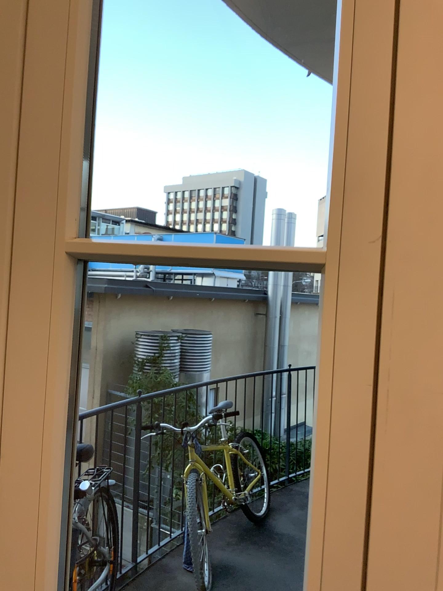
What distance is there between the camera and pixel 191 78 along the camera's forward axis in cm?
206

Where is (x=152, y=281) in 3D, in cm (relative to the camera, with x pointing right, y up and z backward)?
(-25, 3, -180)

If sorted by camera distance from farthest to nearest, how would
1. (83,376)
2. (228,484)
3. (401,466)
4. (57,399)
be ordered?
1. (228,484)
2. (83,376)
3. (57,399)
4. (401,466)

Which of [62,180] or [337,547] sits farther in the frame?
[62,180]

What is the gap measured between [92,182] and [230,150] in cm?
138

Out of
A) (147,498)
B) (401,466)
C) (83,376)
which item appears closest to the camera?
(401,466)

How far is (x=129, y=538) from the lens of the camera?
1693mm

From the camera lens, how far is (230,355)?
9.44ft

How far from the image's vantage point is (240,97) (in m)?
2.79

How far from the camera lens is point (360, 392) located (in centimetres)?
60

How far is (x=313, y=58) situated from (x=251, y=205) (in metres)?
1.47

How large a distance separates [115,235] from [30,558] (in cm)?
101

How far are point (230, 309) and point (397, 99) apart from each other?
2.28m

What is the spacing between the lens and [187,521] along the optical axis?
7.68 ft

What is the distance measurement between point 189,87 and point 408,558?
6.20ft

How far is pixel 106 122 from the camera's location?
1421mm

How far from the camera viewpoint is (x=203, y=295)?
2387mm

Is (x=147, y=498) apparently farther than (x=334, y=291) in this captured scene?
Yes

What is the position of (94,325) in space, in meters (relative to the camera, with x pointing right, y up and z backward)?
(-0.36, -0.10, -1.40)

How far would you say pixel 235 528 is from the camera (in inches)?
130

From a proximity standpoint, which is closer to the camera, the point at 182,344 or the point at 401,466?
the point at 401,466

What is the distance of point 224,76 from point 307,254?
2129mm

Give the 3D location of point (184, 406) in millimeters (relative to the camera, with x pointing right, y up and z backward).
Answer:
(-163, -530, -2232)
